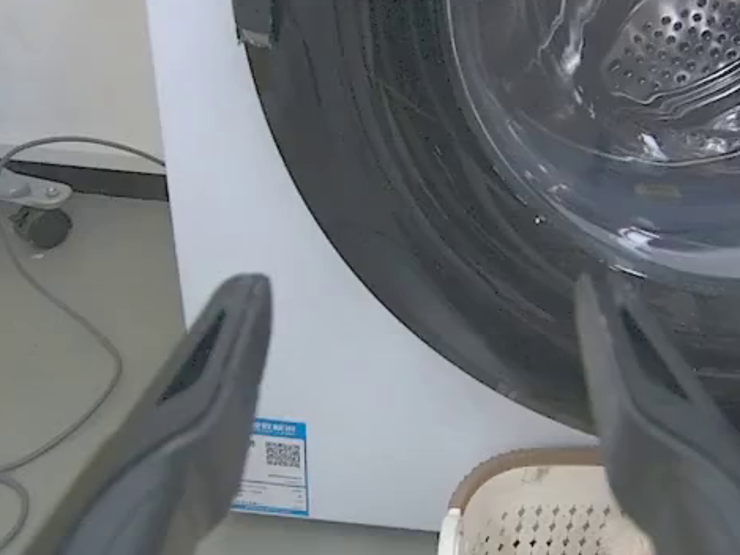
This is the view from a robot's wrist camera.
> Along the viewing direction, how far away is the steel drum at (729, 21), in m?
0.420
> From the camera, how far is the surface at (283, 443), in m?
0.601
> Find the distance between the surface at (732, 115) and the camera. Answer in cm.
44.7
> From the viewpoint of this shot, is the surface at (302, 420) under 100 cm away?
Yep
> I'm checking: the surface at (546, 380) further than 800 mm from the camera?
Nope
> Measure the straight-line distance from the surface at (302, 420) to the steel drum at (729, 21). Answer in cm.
39.2
